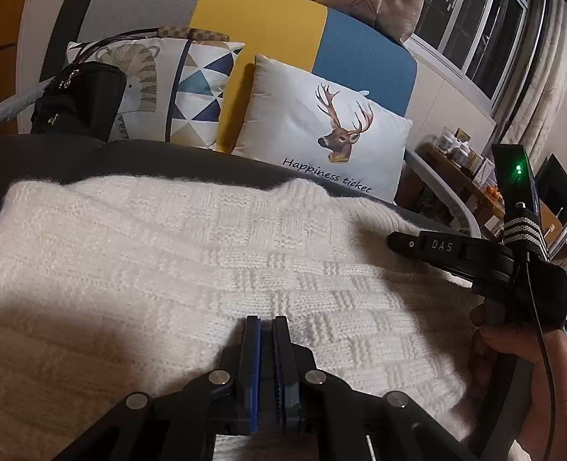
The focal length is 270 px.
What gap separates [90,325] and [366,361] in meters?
0.128

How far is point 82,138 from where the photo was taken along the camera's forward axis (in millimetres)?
234

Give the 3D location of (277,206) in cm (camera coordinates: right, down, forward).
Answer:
(-0.4, -1.8, 19.9)

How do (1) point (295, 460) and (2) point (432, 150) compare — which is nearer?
(1) point (295, 460)

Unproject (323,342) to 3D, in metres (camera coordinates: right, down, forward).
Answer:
(0.019, 0.052, 0.116)

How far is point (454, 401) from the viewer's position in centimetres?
11.3

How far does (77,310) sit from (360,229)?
0.204m

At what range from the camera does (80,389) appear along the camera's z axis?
0.205 feet

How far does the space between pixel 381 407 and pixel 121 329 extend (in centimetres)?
9.8

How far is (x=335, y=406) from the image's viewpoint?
0.198 ft

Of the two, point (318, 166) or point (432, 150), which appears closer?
point (318, 166)

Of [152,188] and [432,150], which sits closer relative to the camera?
[152,188]

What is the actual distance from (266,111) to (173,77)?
0.246 meters

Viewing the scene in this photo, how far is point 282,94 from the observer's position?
2.009ft

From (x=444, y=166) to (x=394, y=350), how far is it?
1236 mm

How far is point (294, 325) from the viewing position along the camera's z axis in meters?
0.120

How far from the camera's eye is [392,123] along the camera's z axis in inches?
28.41

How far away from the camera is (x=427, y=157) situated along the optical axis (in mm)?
1203

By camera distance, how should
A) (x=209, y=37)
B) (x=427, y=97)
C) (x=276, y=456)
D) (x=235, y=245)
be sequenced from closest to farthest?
(x=276, y=456) < (x=235, y=245) < (x=209, y=37) < (x=427, y=97)

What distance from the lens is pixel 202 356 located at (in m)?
0.093

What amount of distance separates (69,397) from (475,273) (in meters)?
0.211

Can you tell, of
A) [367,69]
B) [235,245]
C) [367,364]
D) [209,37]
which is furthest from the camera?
[367,69]

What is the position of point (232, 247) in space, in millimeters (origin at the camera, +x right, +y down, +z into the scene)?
(-30, 10, 151)
